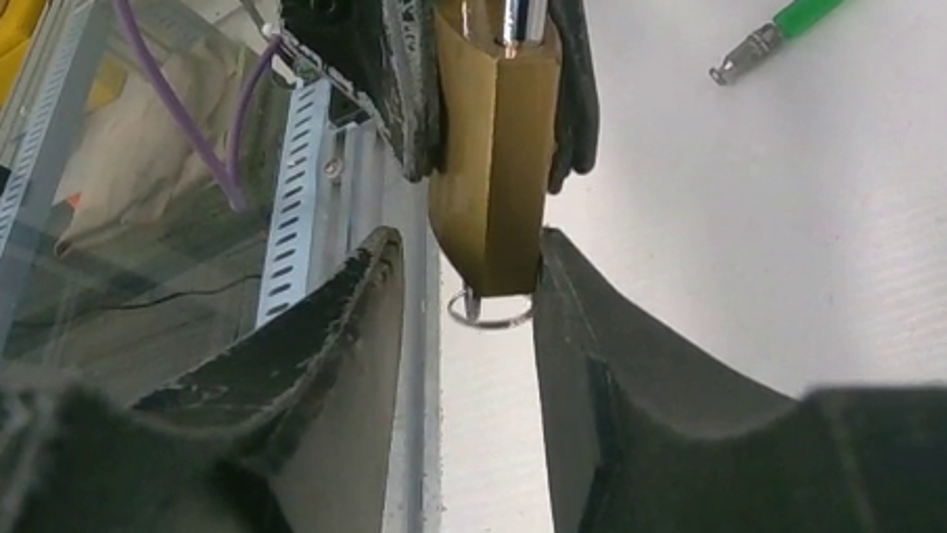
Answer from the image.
### In this image, how far are the gripper's fingertips from the brass padlock at pixel [492, 132], in cm? A rough figure will do.
4 centimetres

